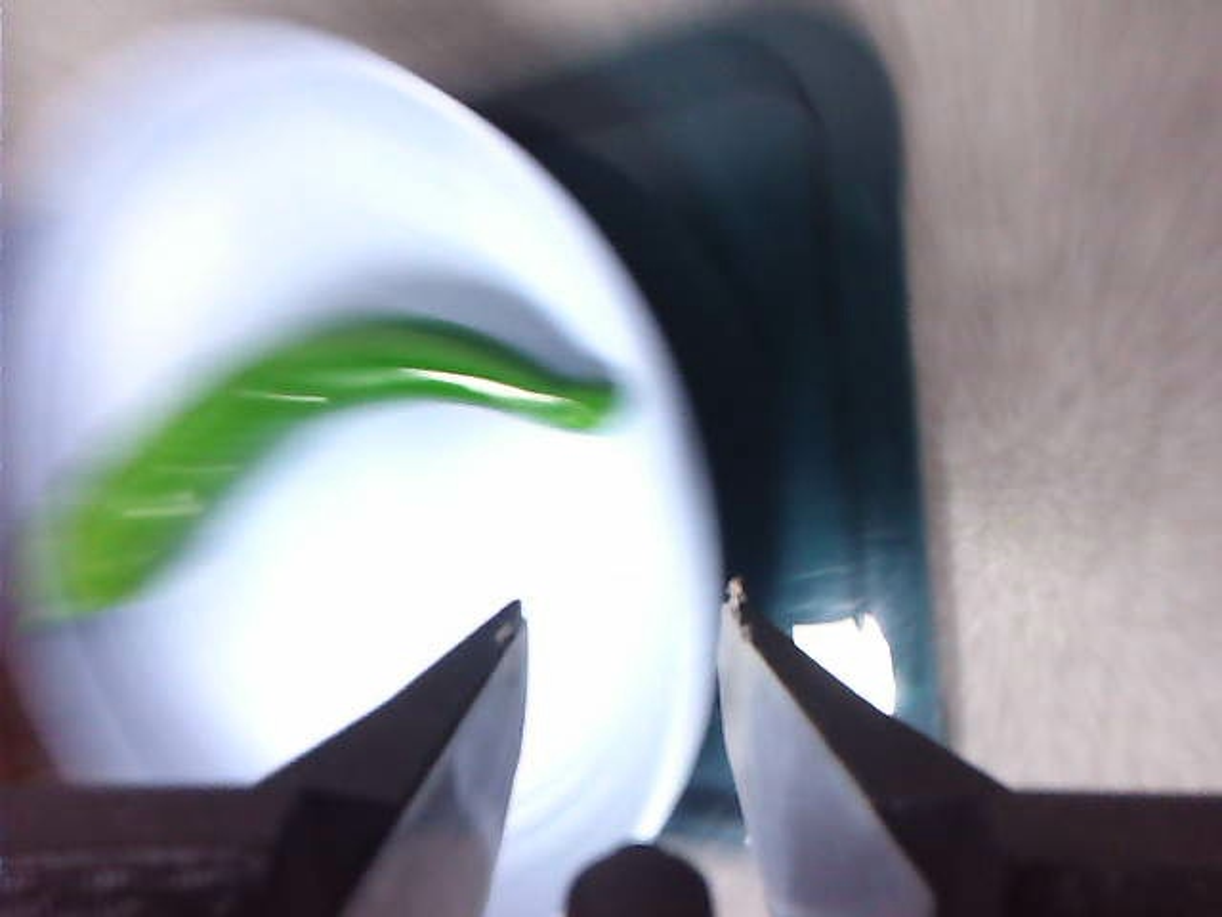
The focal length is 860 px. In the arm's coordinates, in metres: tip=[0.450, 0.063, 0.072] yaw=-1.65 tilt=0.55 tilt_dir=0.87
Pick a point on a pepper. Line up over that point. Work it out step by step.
Pepper: pixel (134, 511)
Spot straight below the gripper: (717, 612)
Error right in the image ~ -0.138 m
Error up in the image ~ 0.010 m
Image right, in the arm's axes = (cos(yaw), sin(yaw)) = (cos(-1.65), sin(-1.65)) = (-0.079, -0.997)
Image up, in the arm's axes = (-sin(yaw), cos(yaw)) = (0.997, -0.079)
Move = error right * image right + error up * image up = -0.138 * (-0.079, -0.997) + 0.010 * (0.997, -0.079) = (0.021, 0.137) m
New position = tip + move = (0.450, 0.063) + (0.021, 0.137) = (0.471, 0.200) m
Length of the move = sqrt(0.021**2 + 0.137**2) = 0.139 m
Lined up before moving (within 0.02 m)? 0.139 >= 0.02, so no
